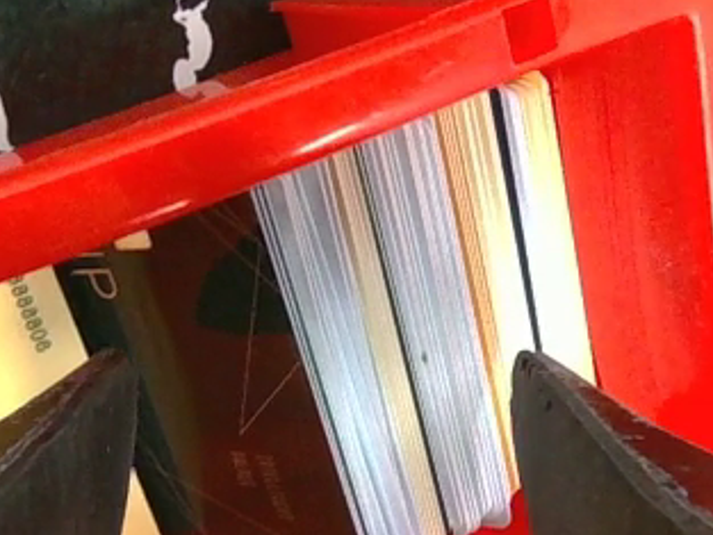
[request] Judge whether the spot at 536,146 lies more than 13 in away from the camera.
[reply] No
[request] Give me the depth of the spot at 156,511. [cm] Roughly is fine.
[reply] 19
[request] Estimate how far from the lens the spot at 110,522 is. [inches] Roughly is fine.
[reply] 5
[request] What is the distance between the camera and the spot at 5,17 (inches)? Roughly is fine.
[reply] 6
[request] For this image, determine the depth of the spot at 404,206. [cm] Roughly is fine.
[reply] 15
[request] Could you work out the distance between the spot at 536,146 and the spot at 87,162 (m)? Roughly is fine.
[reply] 0.09
